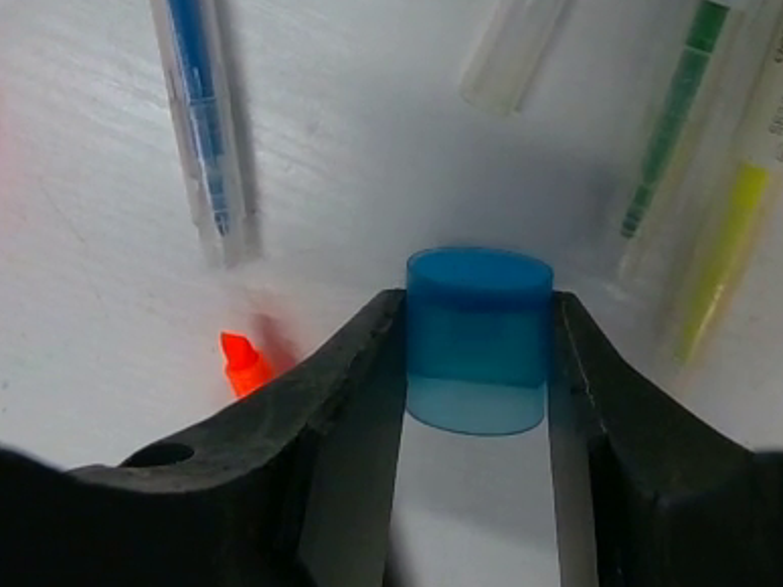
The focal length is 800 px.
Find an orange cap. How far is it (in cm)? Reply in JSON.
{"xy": [239, 359], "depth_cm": 14.9}
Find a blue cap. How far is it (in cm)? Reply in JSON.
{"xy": [478, 306], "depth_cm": 13.3}
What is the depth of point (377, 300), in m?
0.138
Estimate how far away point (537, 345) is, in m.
0.136
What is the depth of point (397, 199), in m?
0.148
